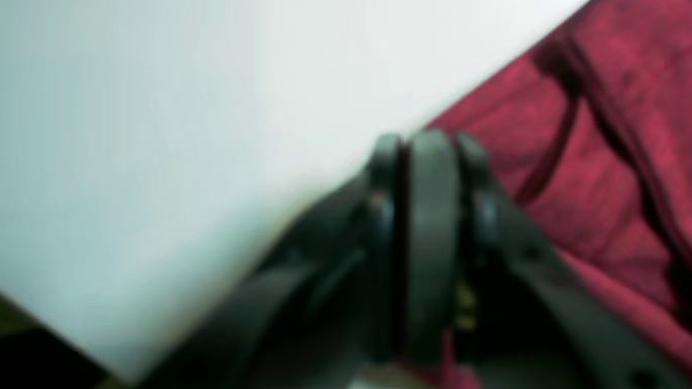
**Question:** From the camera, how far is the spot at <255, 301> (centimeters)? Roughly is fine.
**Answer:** 8 cm

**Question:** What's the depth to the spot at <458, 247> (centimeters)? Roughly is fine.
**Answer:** 10 cm

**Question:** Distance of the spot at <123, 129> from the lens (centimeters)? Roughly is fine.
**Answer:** 16 cm

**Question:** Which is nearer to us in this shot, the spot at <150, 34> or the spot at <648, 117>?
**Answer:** the spot at <648, 117>

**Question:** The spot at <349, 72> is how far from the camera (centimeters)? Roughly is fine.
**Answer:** 15 cm

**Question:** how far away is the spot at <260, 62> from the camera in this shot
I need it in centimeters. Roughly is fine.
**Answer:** 15 cm

